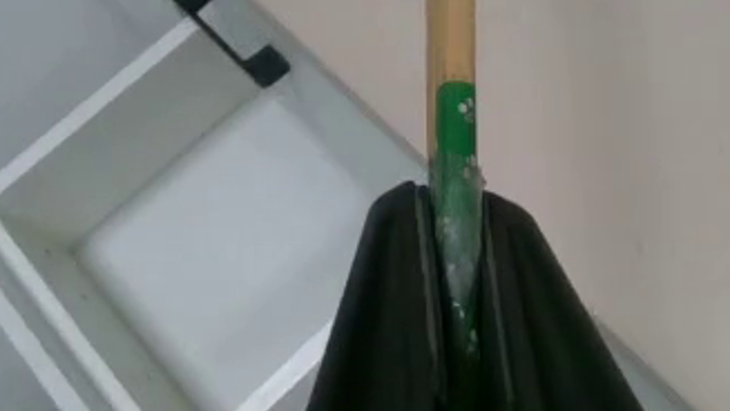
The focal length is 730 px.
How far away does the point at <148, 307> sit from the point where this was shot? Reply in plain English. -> Roughly 759 millimeters.
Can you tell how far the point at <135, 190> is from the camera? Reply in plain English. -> Maybe 769 millimeters.
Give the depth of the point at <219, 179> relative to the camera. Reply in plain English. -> I'd say 804 millimeters.
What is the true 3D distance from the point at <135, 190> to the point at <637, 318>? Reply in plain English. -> Roughly 595 millimeters.
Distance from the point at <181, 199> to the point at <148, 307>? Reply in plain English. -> I get 121 millimeters.
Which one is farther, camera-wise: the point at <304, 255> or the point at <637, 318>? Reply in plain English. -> The point at <304, 255>, it's more distant.
